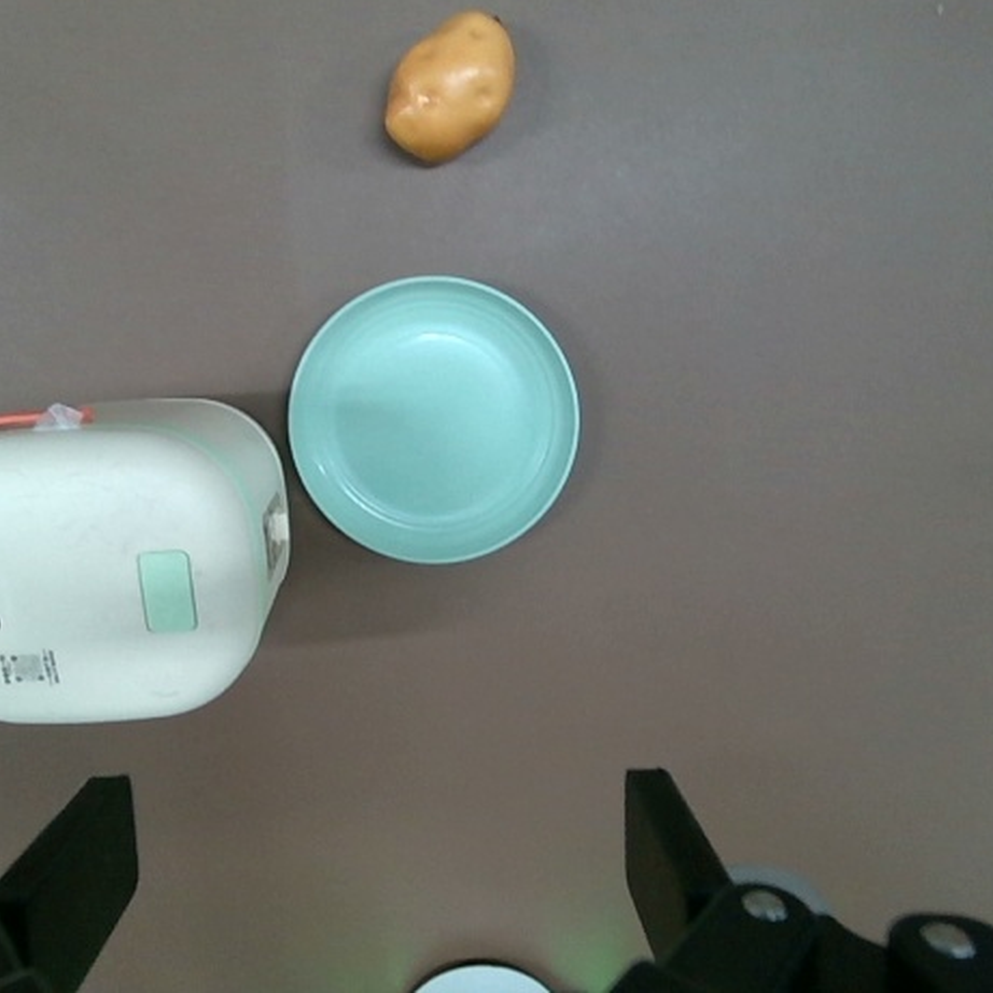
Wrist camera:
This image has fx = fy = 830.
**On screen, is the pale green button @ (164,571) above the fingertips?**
Yes.

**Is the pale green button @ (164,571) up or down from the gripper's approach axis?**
Down.

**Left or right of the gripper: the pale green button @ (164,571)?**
Left.

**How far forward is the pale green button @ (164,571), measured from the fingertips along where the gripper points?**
26.8cm.

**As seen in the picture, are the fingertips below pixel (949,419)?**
Yes.

